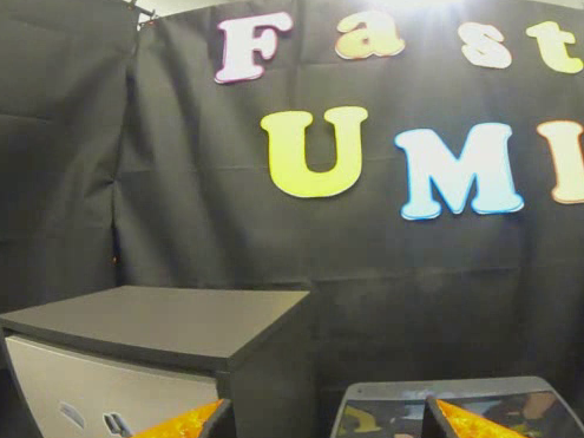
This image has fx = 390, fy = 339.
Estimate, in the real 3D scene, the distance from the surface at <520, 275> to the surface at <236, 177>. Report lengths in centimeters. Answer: ~88.4 cm
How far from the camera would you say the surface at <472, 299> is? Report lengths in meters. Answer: I'd estimate 0.952 m.
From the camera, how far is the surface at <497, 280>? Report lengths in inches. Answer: Close to 36.9 in.
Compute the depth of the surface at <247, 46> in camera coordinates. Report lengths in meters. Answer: I'd say 1.210 m.
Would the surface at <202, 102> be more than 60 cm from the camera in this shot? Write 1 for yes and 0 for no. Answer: 1
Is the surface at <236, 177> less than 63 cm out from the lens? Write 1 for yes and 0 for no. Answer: 0
